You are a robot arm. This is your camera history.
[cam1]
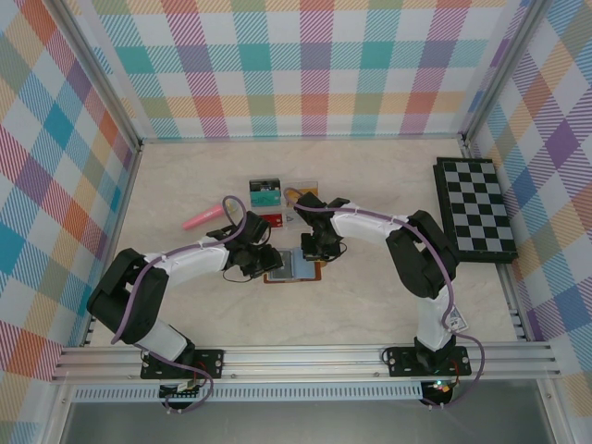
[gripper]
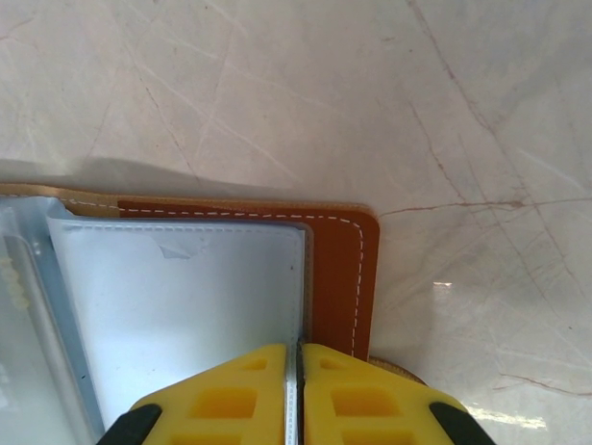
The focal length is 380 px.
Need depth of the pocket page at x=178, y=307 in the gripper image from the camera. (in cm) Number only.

9.1

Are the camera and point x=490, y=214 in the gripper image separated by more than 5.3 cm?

yes

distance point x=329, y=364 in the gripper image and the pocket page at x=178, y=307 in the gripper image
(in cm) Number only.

3.9

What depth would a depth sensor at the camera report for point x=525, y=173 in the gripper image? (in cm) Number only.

7.2

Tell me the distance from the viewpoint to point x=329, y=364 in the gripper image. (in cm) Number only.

7.9

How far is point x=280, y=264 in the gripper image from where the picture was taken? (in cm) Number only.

8.5

